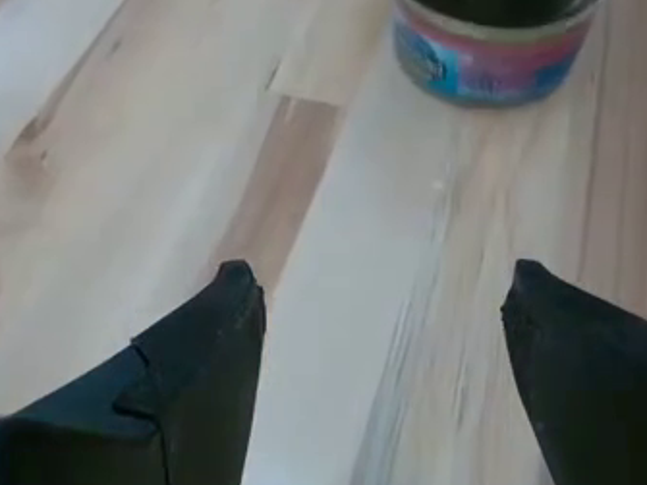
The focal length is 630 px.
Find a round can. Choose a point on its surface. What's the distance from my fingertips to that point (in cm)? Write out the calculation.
Where the fingertips would meet: pixel (382, 297), depth ≈ 11.0 cm
Round can: pixel (493, 26), depth ≈ 24.2 cm
Ahead = object depth - fingertip depth = 24.2 - 11.0 = 13.2 cm
Right of the fingertips ≈ 5.5 cm
Down from the fingertips ≈ -8.2 cm
Distance = √(ahead² + right² + down²) = √(13.2² + 5.5² + (-8.2)²) = 16.5 cm
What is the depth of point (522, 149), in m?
0.248
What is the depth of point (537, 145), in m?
0.248
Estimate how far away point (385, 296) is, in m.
0.215
